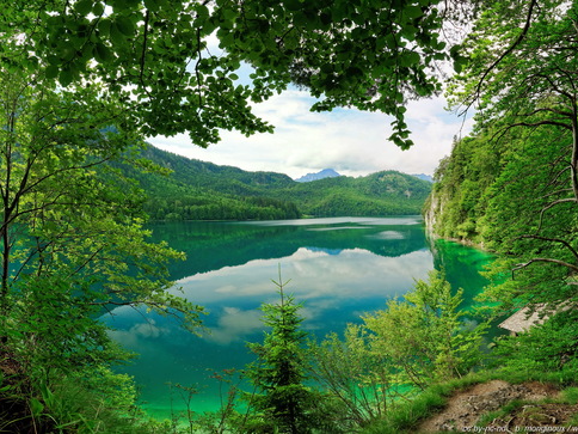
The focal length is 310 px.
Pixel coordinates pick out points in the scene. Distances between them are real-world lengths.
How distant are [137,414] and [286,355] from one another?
3786 mm

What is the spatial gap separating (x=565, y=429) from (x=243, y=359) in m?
15.6

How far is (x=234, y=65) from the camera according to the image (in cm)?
272

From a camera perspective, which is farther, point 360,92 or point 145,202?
point 145,202

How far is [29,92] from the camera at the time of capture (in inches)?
210

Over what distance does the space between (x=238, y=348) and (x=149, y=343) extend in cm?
590

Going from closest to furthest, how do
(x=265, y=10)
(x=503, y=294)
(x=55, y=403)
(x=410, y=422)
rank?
1. (x=265, y=10)
2. (x=55, y=403)
3. (x=410, y=422)
4. (x=503, y=294)

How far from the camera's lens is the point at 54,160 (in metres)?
5.01

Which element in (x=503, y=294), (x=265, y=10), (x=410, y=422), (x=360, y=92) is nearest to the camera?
(x=265, y=10)

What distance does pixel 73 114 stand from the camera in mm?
4749

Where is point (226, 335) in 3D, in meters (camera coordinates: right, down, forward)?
(-4.18, 7.89, 20.33)

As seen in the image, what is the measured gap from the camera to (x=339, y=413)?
27.1 feet

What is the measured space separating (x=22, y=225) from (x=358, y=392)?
42.0ft

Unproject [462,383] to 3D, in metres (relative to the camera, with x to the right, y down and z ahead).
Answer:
(4.94, 4.72, 8.69)

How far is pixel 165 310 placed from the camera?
6169mm

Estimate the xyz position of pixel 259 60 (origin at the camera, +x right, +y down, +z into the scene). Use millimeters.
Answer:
(-225, -1202, 2345)

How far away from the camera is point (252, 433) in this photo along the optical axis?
627cm

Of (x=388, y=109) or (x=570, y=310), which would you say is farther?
(x=570, y=310)

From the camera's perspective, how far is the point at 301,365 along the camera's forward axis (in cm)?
741

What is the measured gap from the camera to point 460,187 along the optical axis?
4375 centimetres

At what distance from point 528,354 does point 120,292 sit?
993 cm

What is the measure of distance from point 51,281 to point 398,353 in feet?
44.3

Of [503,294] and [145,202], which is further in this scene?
[503,294]
